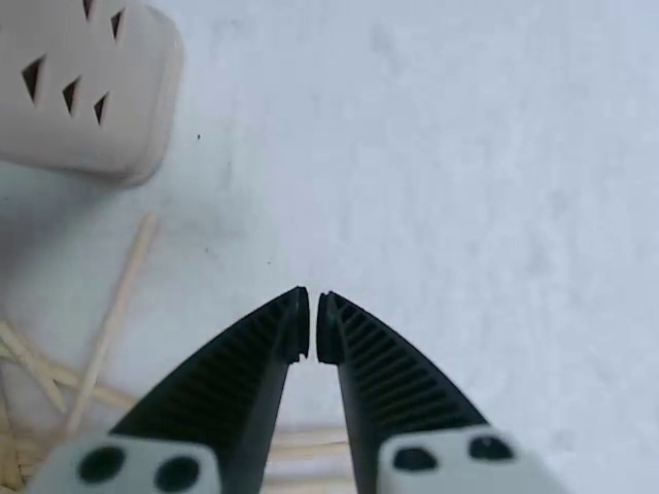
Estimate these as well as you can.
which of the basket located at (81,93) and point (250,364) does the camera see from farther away The basket located at (81,93) is the more distant one.
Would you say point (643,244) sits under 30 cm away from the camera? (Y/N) Y.
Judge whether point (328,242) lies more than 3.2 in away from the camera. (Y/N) Y.
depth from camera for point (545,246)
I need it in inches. Maybe 7.3 in.
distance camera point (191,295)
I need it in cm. It's roughly 19.4 cm from the lens.
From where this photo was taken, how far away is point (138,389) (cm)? Roughly 19.6 cm from the viewpoint.
